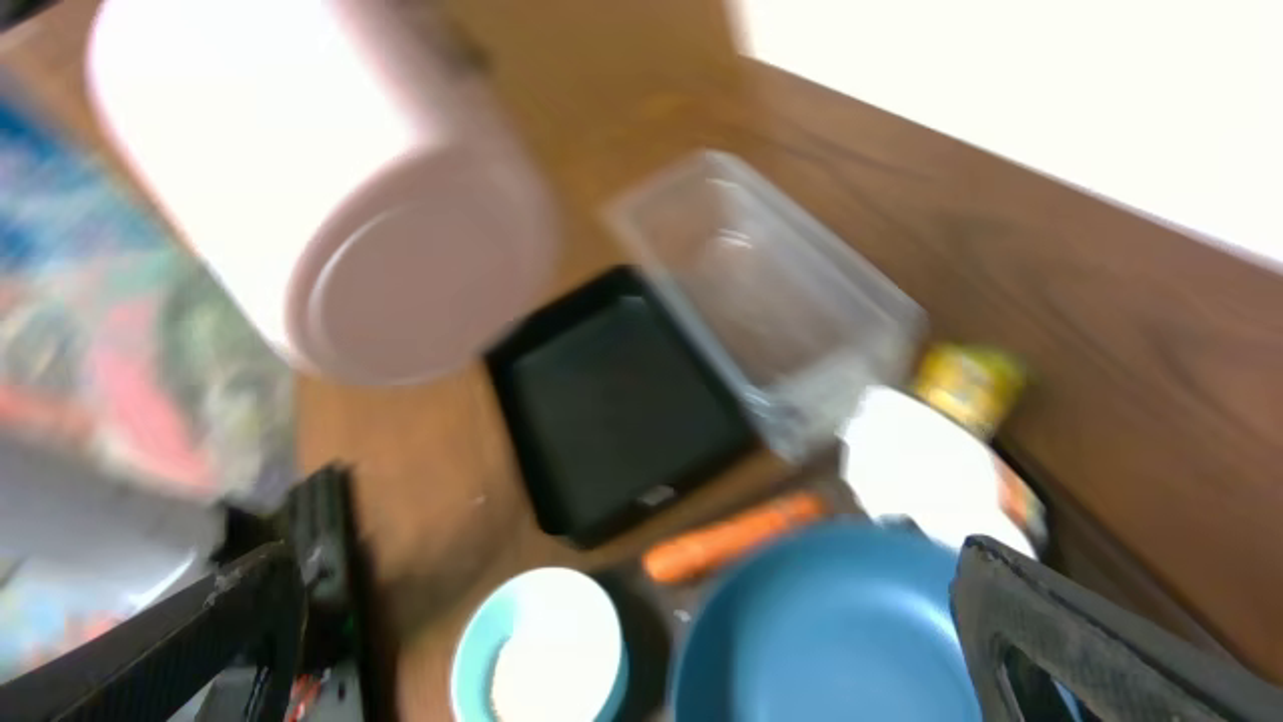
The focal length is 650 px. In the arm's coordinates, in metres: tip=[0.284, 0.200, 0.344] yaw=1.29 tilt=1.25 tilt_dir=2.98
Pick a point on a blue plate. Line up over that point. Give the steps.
Blue plate: pixel (822, 642)
Going straight down, the gripper lands: below the image
Error right in the image ~ 0.002 m
Error up in the image ~ 0.124 m
Image right, in the arm's axes = (cos(yaw), sin(yaw)) = (cos(1.29), sin(1.29)) = (0.277, 0.961)
Image up, in the arm's axes = (-sin(yaw), cos(yaw)) = (-0.961, 0.277)
Move = error right * image right + error up * image up = 0.002 * (0.277, 0.961) + 0.124 * (-0.961, 0.277) = (-0.119, 0.036) m
Target = tip + move = (0.284, 0.200) + (-0.119, 0.036) = (0.165, 0.236) m
Distance to move = sqrt((-0.119)**2 + 0.036**2) = 0.124 m
Lined up already (within 0.02 m)? 0.124 >= 0.02, so no
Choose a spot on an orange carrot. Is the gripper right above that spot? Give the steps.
Orange carrot: pixel (706, 548)
Going straight down, the gripper lands: below the image
Error right in the image ~ -0.063 m
Error up in the image ~ 0.189 m
Image right, in the arm's axes = (cos(yaw), sin(yaw)) = (cos(1.29), sin(1.29)) = (0.277, 0.961)
Image up, in the arm's axes = (-sin(yaw), cos(yaw)) = (-0.961, 0.277)
Move = error right * image right + error up * image up = -0.063 * (0.277, 0.961) + 0.189 * (-0.961, 0.277) = (-0.199, -0.008) m
Target = tip + move = (0.284, 0.200) + (-0.199, -0.008) = (0.085, 0.192) m
Distance to move = sqrt((-0.199)**2 + (-0.008)**2) = 0.199 m
Lined up (within 0.02 m)? 0.199 >= 0.02, so no
